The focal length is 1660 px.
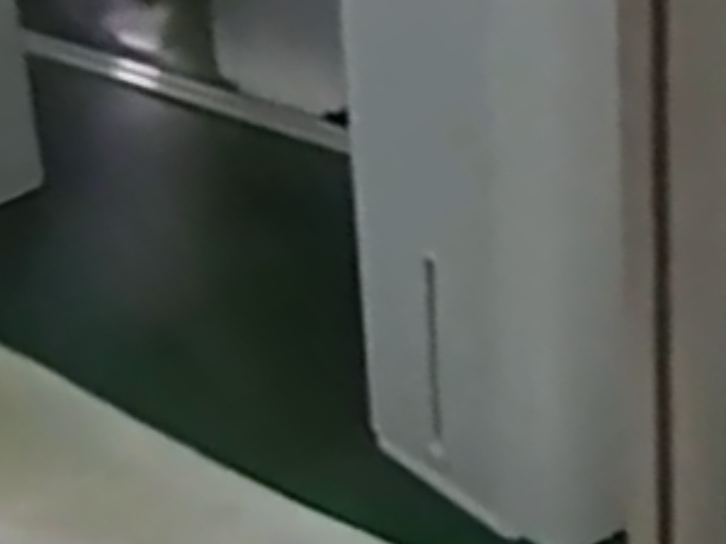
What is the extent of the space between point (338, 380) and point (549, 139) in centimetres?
75.0

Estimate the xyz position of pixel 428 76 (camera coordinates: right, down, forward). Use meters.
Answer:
(0.035, -0.105, 0.888)

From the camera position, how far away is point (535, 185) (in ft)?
2.89

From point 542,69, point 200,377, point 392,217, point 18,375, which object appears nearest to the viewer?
point 542,69

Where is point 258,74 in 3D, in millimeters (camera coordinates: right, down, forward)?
(-105, -200, 1682)

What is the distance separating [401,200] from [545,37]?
139 mm

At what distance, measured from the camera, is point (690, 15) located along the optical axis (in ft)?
1.88

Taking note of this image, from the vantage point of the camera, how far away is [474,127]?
2.908 feet

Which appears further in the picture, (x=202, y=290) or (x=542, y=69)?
(x=202, y=290)

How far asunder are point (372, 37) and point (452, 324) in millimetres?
170

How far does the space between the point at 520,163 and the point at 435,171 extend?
0.06 m

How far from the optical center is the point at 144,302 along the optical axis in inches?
64.74

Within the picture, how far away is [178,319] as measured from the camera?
1.64m

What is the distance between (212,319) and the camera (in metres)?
1.63

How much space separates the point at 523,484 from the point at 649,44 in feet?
1.35

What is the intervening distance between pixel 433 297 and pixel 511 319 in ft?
0.15

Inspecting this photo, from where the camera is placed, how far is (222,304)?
163.1cm

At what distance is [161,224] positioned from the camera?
1653 mm

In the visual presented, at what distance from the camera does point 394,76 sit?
2.952 feet

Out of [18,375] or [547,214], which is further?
[18,375]

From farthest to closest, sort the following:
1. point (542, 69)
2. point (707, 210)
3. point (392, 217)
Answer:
point (392, 217) → point (542, 69) → point (707, 210)

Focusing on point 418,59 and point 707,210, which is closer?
point 707,210

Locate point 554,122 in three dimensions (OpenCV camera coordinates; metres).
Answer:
(0.100, -0.077, 0.859)
